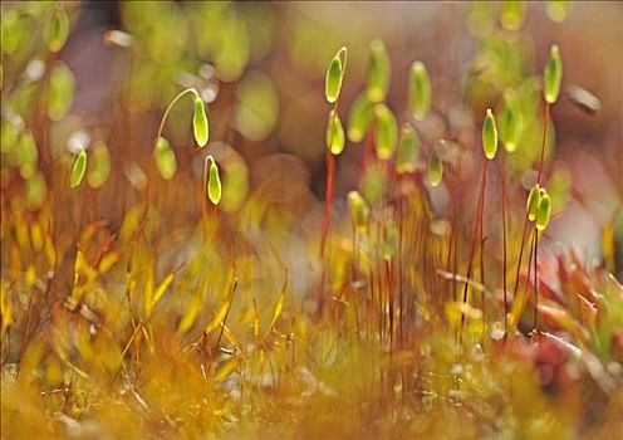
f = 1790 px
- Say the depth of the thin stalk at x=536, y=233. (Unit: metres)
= 0.092
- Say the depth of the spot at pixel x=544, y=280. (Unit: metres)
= 0.100
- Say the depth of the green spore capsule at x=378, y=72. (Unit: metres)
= 0.101
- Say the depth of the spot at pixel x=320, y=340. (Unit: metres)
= 0.097
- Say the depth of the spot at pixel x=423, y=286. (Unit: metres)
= 0.100
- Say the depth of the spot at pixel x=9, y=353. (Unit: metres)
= 0.101
